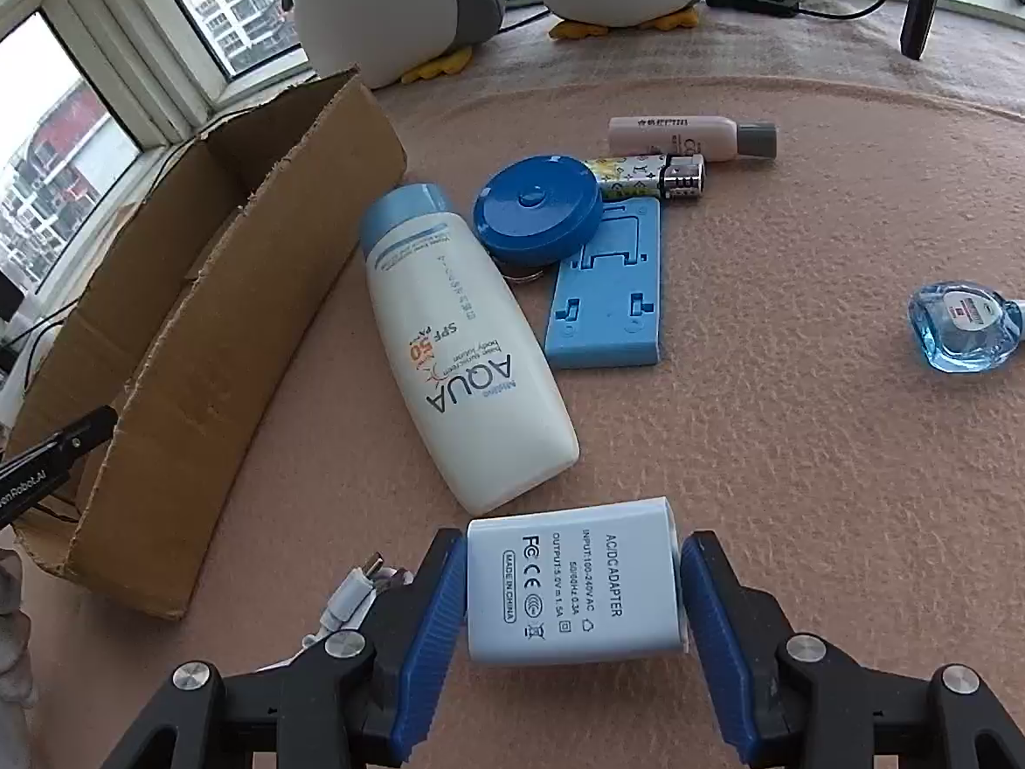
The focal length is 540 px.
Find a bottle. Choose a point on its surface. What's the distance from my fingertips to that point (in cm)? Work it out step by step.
Where the fingertips would meet: at (579, 553), depth ~ 12.9 cm
Bottle: at (467, 358), depth ~ 15.6 cm
Forward = object depth - fingertip depth = 15.6 - 12.9 = 2.7 cm
Right of the fingertips ~ -3.3 cm
Down from the fingertips ~ -5.0 cm
Total distance = sqrt(forward**2 + right**2 + down**2) = sqrt(2.7**2 + (-3.3)**2 + (-5.0)**2) = 6.6 cm
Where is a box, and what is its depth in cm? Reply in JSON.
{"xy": [190, 319], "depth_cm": 15.3}
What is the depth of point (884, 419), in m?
0.139
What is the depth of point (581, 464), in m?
0.158
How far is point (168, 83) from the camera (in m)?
0.454
